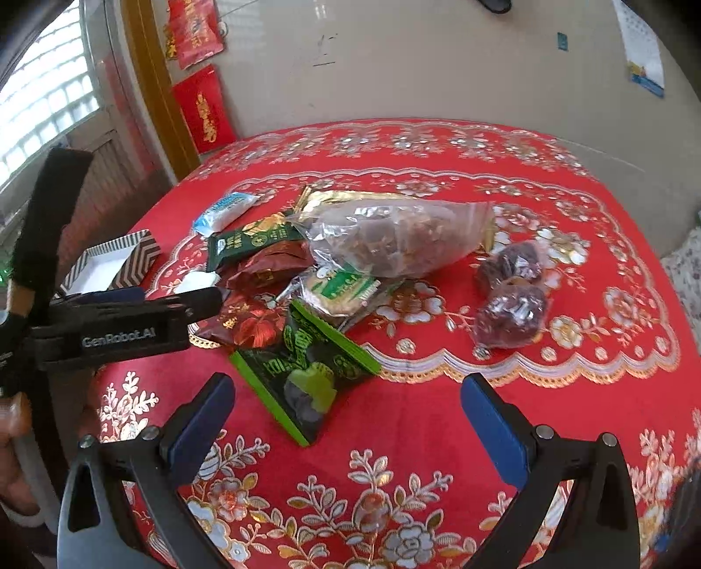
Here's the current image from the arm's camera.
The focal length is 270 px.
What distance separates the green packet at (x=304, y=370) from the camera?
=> Maybe 13 centimeters.
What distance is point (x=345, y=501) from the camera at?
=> Its depth is about 11 centimeters.
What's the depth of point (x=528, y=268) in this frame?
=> I'd say 14 centimeters.
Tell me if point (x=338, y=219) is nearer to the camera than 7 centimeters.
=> No
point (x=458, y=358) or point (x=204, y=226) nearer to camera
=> The closer one is point (x=458, y=358).
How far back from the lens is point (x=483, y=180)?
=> 28 centimeters, roughly.
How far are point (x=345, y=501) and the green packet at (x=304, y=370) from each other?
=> About 7 centimeters, straight-line.
